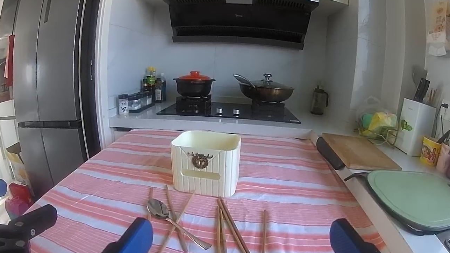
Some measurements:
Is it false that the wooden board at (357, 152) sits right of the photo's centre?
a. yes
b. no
b. no

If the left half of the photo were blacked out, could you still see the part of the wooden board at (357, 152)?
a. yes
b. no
a. yes

